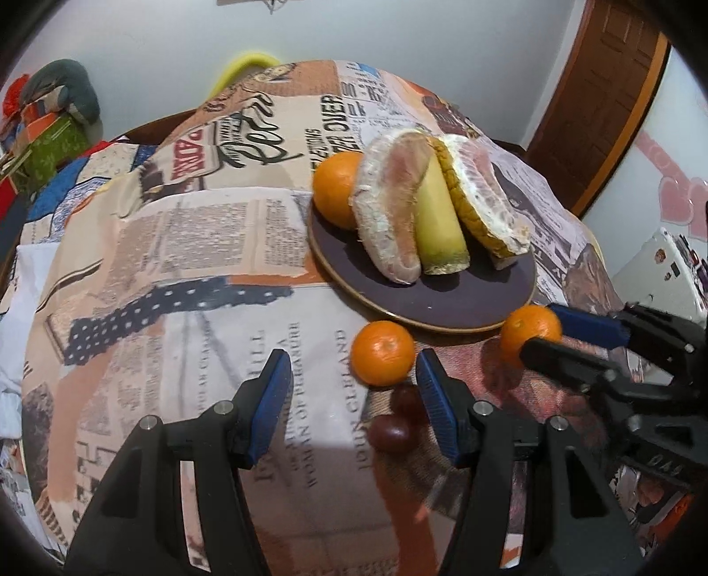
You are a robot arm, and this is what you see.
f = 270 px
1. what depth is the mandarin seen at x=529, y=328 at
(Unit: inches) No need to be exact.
Approx. 5 in.
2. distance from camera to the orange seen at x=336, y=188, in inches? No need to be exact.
Approx. 7 in.
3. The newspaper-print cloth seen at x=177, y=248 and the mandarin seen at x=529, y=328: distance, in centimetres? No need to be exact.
Approx. 22 cm.
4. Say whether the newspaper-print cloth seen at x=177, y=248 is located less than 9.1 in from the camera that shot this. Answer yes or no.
Yes.
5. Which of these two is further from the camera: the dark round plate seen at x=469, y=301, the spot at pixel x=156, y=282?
The dark round plate seen at x=469, y=301.
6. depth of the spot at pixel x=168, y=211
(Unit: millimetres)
Approx. 180 mm.
